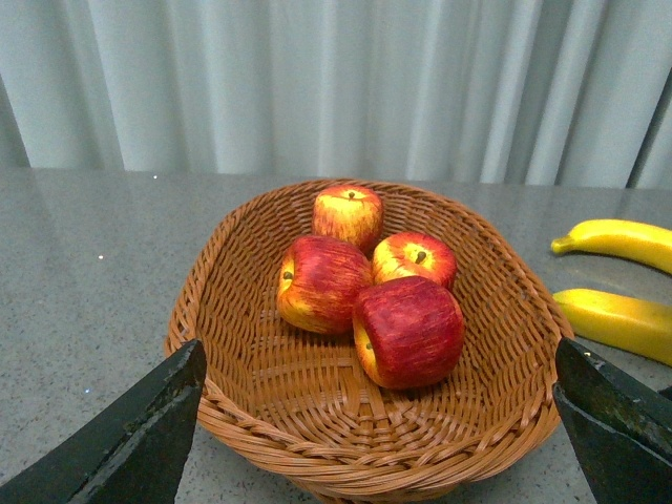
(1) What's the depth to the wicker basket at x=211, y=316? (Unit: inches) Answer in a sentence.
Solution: The wicker basket at x=211, y=316 sits about 10.7 in away.
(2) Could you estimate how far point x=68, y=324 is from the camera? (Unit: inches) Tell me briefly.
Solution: 13.3 in, roughly.
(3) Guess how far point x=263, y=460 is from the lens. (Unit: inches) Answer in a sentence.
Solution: I'd estimate 6.5 in.
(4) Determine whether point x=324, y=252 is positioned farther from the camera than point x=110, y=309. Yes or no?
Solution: no
